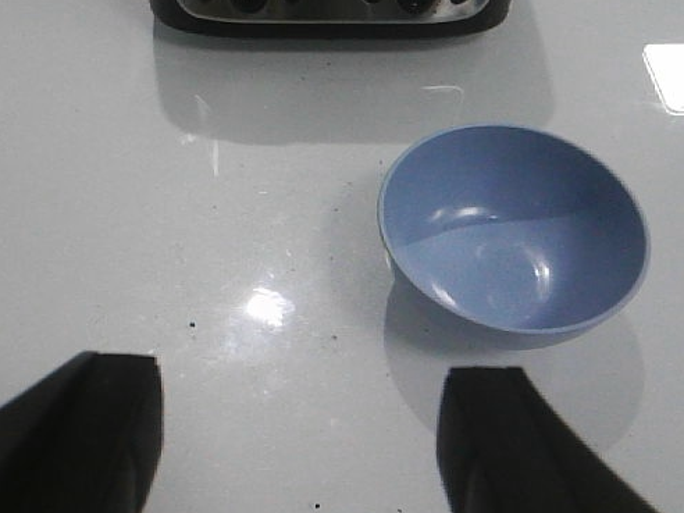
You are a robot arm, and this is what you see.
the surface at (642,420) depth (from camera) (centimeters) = 35.3
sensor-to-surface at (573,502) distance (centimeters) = 8.3
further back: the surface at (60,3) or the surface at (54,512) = surface at (60,3)
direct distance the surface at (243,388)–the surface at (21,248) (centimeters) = 16.3
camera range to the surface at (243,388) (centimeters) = 35.2
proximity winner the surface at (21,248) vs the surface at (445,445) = surface at (445,445)
